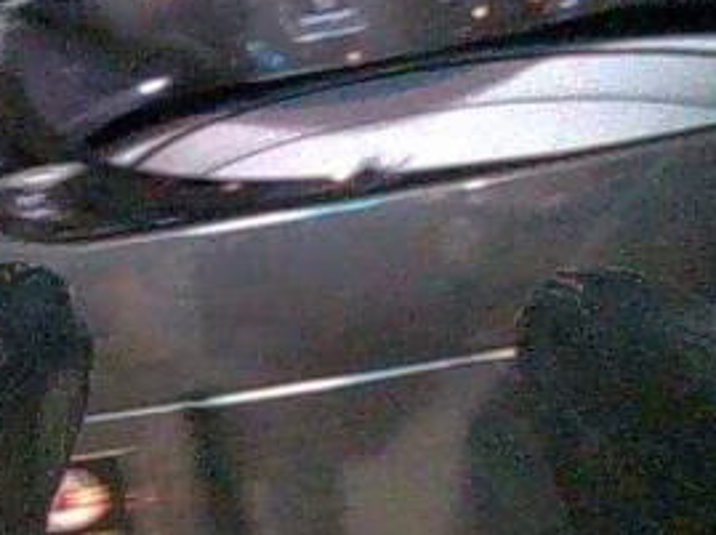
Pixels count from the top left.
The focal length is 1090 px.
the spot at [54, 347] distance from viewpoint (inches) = 4
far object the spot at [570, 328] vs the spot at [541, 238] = spot at [541, 238]
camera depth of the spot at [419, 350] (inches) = 11
